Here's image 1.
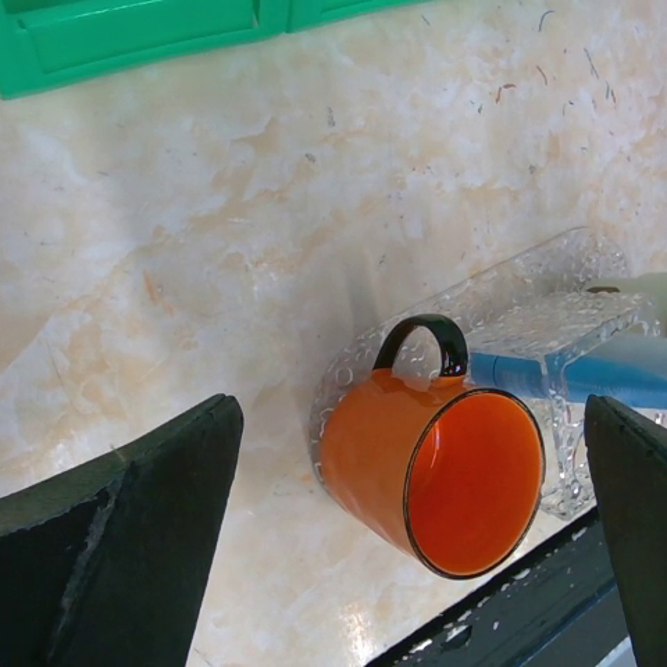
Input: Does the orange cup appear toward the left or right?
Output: right
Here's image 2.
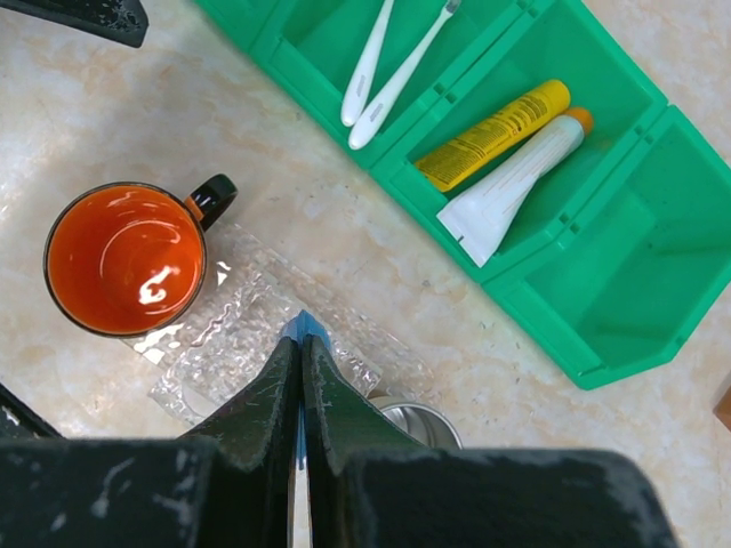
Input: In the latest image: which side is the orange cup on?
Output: left
